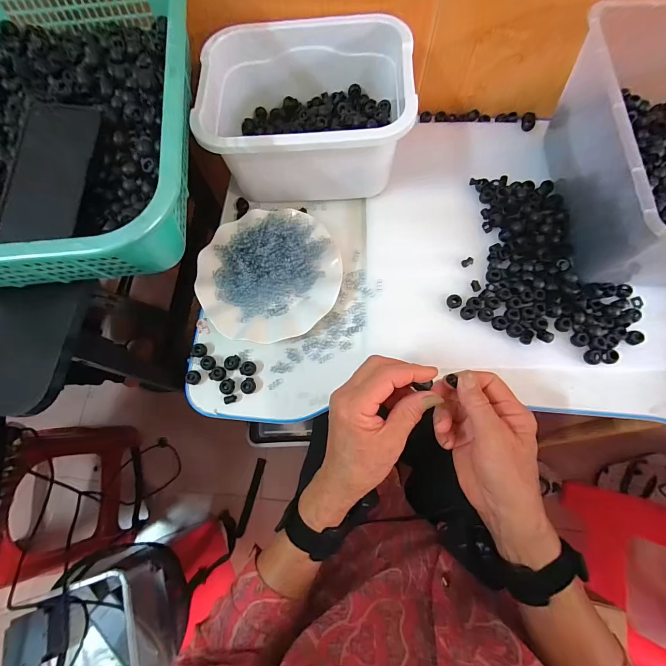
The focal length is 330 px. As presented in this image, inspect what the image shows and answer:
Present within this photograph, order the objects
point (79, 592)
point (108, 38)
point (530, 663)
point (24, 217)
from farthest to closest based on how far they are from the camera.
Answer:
point (79, 592)
point (108, 38)
point (24, 217)
point (530, 663)

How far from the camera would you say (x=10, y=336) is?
35.4cm

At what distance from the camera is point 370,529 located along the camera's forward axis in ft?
1.395

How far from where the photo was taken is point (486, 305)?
1.355ft

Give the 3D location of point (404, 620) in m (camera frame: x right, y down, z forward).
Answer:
(0.063, 0.255, 0.288)

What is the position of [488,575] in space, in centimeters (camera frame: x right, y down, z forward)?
(14.1, 22.0, 29.8)

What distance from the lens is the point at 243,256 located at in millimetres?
424

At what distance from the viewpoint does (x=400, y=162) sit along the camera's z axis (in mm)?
491

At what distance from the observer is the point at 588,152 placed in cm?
38.1

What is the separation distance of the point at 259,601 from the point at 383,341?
0.290 meters

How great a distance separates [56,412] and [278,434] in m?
0.660

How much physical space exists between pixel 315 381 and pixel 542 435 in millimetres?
710

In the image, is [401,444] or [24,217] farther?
[24,217]

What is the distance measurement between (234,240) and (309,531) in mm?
350

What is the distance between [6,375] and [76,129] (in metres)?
0.256

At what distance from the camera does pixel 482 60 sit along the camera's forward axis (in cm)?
45.1

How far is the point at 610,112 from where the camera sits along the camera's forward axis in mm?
335

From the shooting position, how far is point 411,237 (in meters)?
0.451

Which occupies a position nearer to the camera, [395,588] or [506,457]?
[506,457]

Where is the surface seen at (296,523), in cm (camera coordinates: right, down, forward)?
(-3.2, 16.6, 28.5)

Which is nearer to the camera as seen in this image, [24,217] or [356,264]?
[24,217]

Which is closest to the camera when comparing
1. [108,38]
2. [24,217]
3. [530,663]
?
[530,663]

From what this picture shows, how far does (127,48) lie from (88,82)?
0.205 feet
